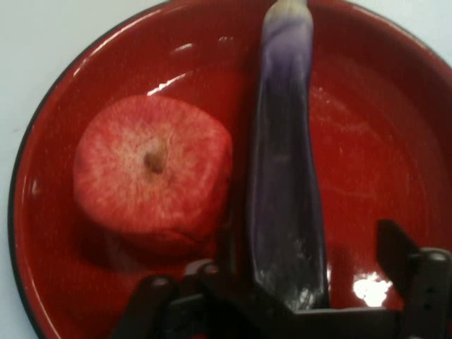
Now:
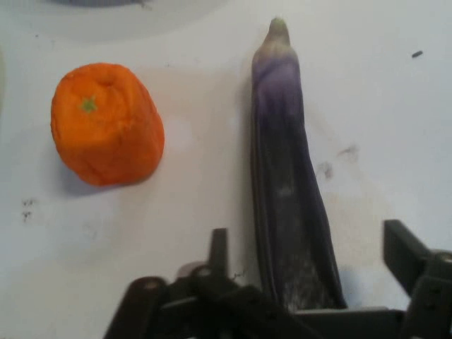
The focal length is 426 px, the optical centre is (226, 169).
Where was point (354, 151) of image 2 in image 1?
out of view
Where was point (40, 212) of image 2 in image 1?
out of view
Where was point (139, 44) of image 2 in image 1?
out of view
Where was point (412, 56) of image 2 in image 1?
out of view
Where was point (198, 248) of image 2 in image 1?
out of view
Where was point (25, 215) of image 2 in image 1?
out of view
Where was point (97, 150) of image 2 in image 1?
out of view
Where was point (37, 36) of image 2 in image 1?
out of view
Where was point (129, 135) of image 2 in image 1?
out of view
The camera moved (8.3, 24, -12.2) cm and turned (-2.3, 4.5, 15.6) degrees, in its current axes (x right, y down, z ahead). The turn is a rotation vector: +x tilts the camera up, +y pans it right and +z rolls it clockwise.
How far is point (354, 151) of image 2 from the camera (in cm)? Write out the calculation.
In image 1: out of view, so can't triangulate
Depth by eye ≈ 26.2 cm
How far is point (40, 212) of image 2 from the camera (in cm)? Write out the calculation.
In image 1: out of view, so can't triangulate
Depth by eye ≈ 25.1 cm
